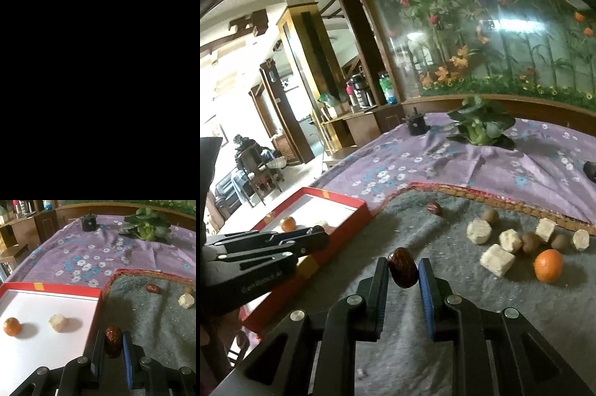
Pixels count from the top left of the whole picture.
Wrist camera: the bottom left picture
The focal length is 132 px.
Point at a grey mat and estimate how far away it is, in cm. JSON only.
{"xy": [157, 335], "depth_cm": 19.5}
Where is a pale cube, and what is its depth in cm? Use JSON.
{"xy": [57, 322], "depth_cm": 18.5}
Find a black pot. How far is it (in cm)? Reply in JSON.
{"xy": [88, 222], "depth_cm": 43.3}
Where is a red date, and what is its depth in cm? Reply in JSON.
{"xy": [113, 342], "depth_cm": 10.9}
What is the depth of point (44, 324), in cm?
20.0
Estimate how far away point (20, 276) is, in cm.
29.4
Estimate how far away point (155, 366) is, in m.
0.072
